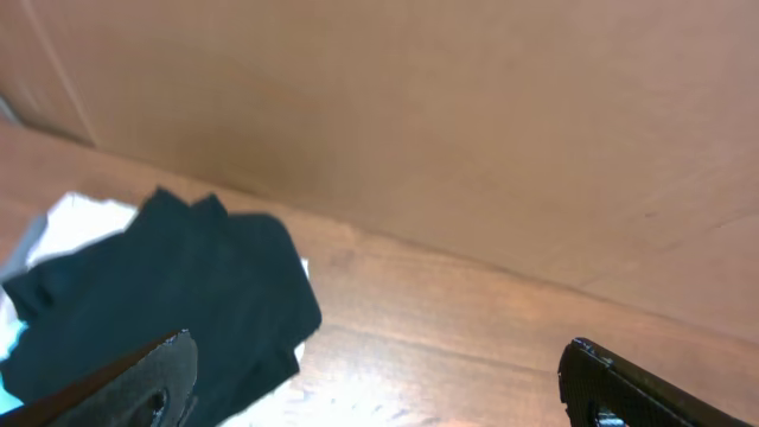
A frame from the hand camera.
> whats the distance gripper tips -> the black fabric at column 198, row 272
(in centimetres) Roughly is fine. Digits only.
28
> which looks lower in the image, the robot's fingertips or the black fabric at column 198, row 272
the robot's fingertips
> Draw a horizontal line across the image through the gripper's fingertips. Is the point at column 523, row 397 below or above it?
below
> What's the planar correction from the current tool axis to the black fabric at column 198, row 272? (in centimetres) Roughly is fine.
left 16, down 12
